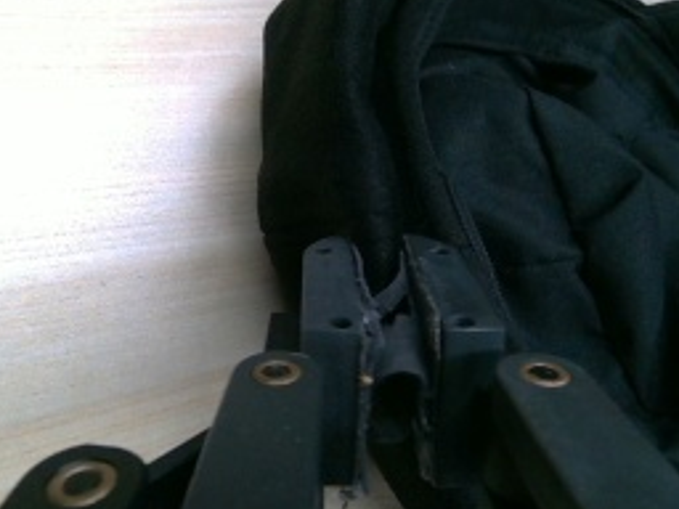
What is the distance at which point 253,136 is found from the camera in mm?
170

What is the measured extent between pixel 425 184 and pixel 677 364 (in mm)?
101

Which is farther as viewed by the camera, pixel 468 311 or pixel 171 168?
pixel 171 168

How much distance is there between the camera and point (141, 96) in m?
0.16

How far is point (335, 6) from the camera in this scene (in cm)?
10.7

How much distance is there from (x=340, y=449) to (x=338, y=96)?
6.1cm

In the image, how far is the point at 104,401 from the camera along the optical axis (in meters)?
0.13

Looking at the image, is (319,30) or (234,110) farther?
(234,110)

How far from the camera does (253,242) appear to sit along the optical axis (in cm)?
15.8

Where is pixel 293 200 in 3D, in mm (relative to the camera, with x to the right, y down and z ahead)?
(-10, -11, 121)

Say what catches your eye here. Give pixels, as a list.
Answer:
- hat (587, 178)

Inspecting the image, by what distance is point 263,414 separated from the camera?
0.208ft

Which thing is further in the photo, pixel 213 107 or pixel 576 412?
pixel 213 107

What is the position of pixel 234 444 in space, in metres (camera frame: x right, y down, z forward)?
(-0.011, 0.019, 0.059)

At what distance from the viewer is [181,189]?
153mm

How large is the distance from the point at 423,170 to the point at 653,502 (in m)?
0.07

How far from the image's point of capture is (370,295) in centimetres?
9.7

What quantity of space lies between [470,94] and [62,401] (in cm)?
13.0
